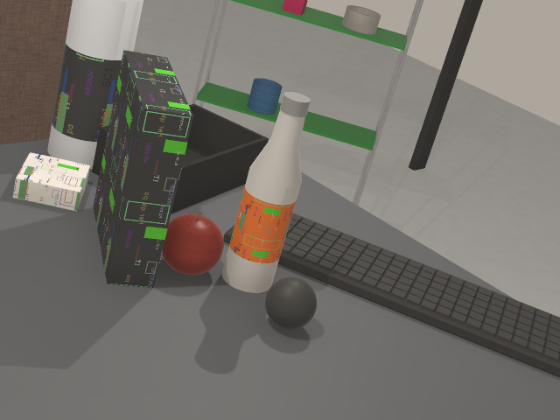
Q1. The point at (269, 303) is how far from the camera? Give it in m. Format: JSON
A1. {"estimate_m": 1.031}

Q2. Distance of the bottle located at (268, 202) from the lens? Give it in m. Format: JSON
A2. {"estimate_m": 1.056}

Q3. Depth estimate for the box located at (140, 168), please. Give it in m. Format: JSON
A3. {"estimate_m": 0.987}

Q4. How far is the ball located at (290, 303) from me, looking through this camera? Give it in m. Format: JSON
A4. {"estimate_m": 1.019}

